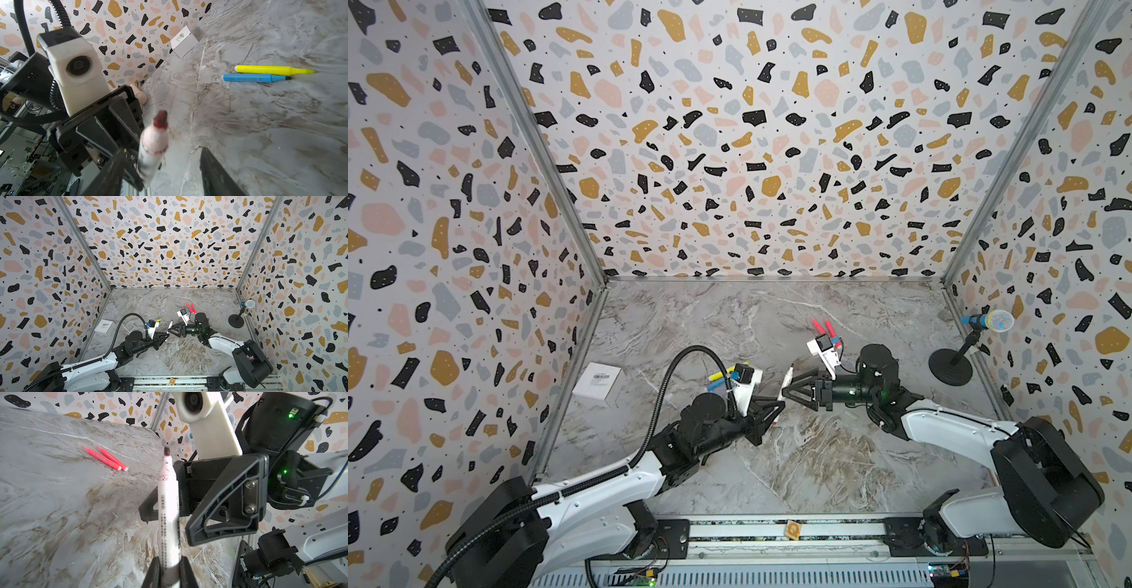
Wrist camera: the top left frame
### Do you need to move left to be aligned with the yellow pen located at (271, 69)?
no

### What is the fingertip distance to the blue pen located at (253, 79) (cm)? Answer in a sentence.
The straight-line distance between the gripper tips and the blue pen located at (253, 79) is 25.0cm.

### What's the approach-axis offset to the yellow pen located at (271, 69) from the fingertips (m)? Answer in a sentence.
The approach depth from the fingertips to the yellow pen located at (271, 69) is about 0.167m.

